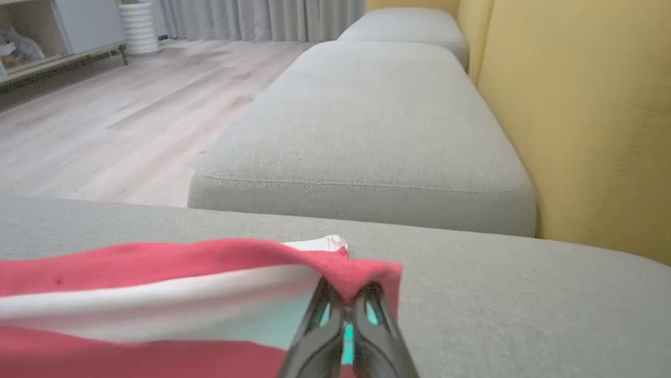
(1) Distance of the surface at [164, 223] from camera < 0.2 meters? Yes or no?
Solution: no
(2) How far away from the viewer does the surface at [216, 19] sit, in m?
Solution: 3.651 meters
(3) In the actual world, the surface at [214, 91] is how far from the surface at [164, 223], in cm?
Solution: 197.6 centimeters
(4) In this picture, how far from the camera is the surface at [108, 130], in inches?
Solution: 68.2 inches
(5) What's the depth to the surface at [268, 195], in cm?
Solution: 56.3 centimeters
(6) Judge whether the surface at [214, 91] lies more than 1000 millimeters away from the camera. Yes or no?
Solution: yes
